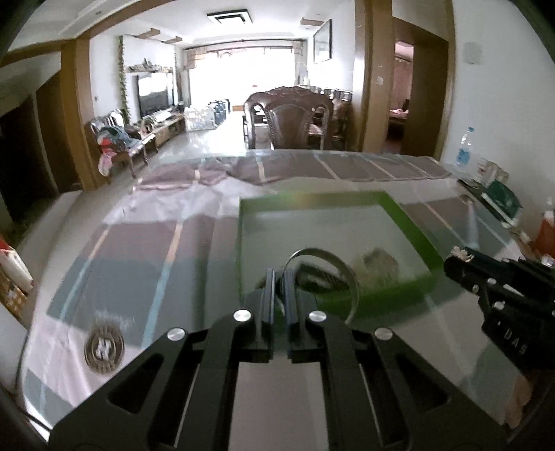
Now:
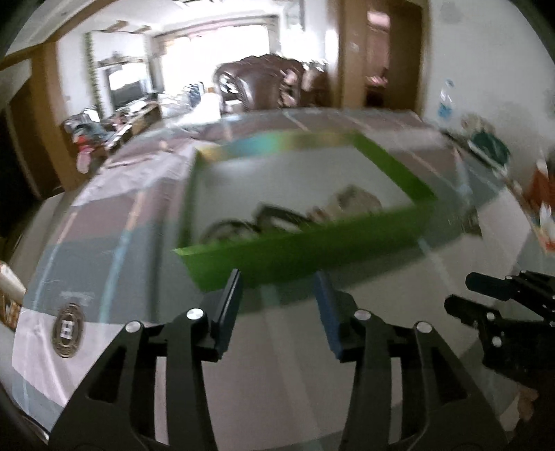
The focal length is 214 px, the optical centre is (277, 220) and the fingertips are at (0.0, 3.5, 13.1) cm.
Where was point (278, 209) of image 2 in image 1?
[313, 268]
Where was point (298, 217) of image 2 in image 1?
[331, 276]
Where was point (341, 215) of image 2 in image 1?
[366, 275]
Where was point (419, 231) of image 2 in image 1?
[427, 290]
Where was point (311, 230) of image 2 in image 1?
[341, 290]
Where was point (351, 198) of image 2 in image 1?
[374, 258]
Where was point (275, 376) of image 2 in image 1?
[303, 400]
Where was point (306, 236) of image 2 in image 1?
[337, 294]
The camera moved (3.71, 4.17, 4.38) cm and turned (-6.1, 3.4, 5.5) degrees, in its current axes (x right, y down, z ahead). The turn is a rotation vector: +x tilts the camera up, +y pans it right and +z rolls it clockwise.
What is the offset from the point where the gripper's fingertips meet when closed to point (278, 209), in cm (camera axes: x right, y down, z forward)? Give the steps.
Same point in image 1: (313, 268)
Lens distortion: small
Without the rotation = (313, 268) rotated by (6.1, -3.4, -5.5) degrees = (303, 241)
Disparity in y = 241 − 209 = 32 px
Pixels from centre = 241 − 220 = 21 px
Depth = (focal length × move down − pixels from centre × move ahead) ÷ disparity = (214 × 4.17 − 21 × 4.38) ÷ 32 = (892.38 − 91.98) ÷ 32 = 800.4 ÷ 32 = 25.0 cm
Right of the camera = (x − centre x) × depth ÷ focal length = (278 − 277) × 25.0 ÷ 214 = 0.1 cm
Down from the camera = (y − centre y) × depth ÷ focal length = (209 − 220) × 25.0 ÷ 214 = -1.3 cm
From the fingertips = (right, down, depth) − fingertips = (0.1, -1.3, 25.0) − (0.0, 3.5, 13.1) = (0.1, -4.8, 11.9) cm
Between the fingers? no
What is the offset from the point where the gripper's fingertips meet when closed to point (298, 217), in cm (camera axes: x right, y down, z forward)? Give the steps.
Same point in image 1: (331, 276)
Lens distortion: too large to triangulate
Depth by eye ≈ 23.7 cm
Right of the camera = (x − centre x) × depth ÷ focal length = (298 − 277) × 23.7 ÷ 214 = 2.3 cm
Down from the camera = (y − centre y) × depth ÷ focal length = (217 − 220) × 23.7 ÷ 214 = -0.3 cm
From the fingertips = (right, down, depth) − fingertips = (2.3, -0.3, 23.7) − (0.0, 3.5, 13.1) = (2.3, -3.8, 10.6) cm
Between the fingers? no
